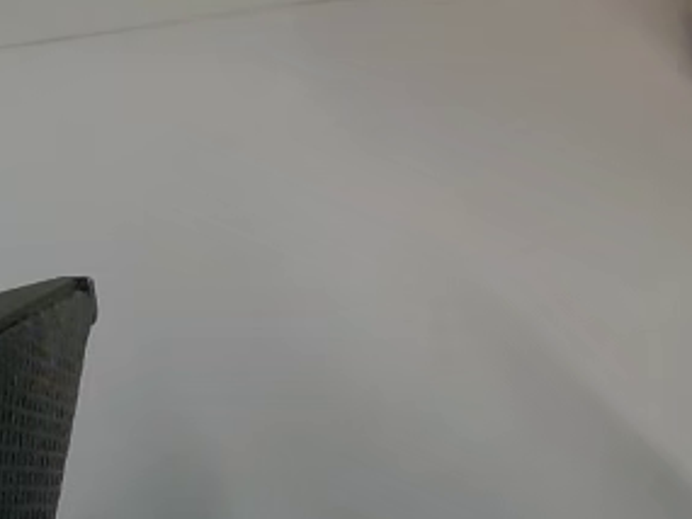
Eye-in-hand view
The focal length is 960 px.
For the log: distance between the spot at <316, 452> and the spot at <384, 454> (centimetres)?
roughly 1.1 cm
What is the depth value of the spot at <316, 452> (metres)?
Depth: 0.157 m.
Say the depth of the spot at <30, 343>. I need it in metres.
That's 0.084 m.
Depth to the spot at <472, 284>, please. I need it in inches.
It's 7.6 in away.
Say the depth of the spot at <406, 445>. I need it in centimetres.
16.0 cm.
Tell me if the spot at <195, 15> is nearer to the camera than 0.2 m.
no
